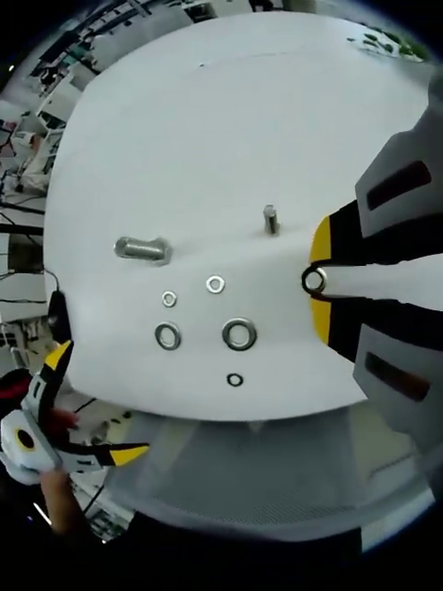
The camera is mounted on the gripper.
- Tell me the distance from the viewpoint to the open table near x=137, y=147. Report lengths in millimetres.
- 218mm
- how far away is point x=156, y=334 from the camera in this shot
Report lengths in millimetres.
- 224mm
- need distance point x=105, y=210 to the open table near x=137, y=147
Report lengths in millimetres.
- 109mm
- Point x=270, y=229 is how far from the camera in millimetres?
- 168mm
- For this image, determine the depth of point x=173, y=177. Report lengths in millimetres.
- 204mm
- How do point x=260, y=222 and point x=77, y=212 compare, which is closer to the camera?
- point x=260, y=222
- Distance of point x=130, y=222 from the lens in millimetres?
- 225mm
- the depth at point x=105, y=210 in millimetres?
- 239mm
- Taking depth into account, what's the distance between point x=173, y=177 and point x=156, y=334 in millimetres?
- 192mm
